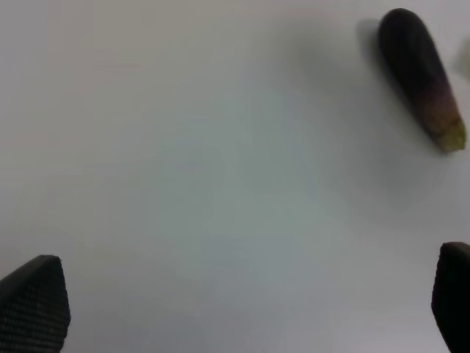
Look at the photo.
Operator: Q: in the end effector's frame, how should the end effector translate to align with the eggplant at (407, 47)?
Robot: Right 16.0cm; up 1.5cm.
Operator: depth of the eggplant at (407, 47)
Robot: 42.4cm.
